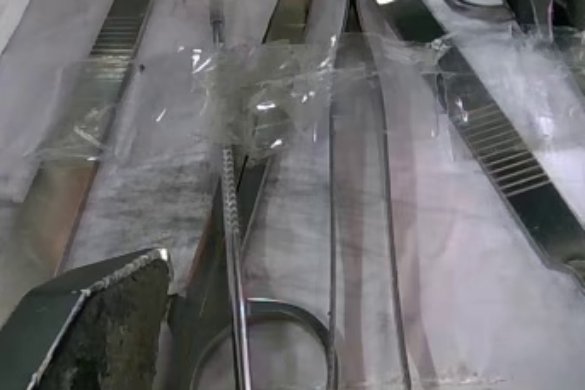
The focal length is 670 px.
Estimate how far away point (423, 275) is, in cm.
10.4
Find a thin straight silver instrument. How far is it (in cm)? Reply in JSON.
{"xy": [50, 213], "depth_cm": 11.4}
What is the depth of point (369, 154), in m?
0.120
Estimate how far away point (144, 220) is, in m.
0.112
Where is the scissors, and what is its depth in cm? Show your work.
Location: (212, 310)
Edge pixels: (175, 305), (328, 331)
Span in pixels = sqrt((328 - 175)**2 + (331 - 305)**2) = 155 px
Physical span ~ 2.3 cm
Depth = focal length * physical span / span in pixels = 670 * 2.3 / 155 = 9.9 cm
